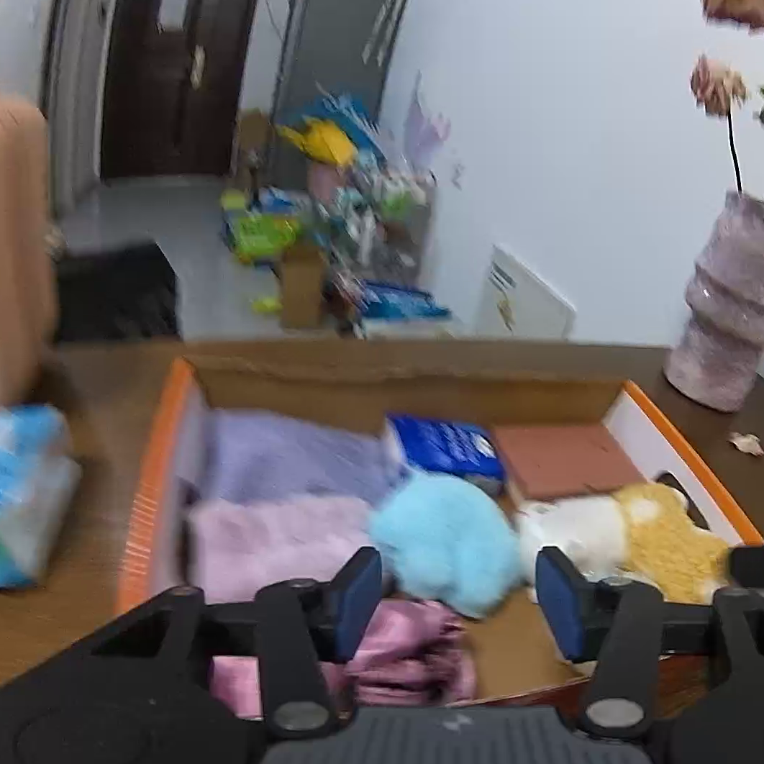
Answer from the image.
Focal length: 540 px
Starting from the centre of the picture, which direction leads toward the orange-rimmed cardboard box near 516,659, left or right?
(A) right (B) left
A
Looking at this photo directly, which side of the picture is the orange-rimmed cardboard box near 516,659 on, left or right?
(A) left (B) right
B
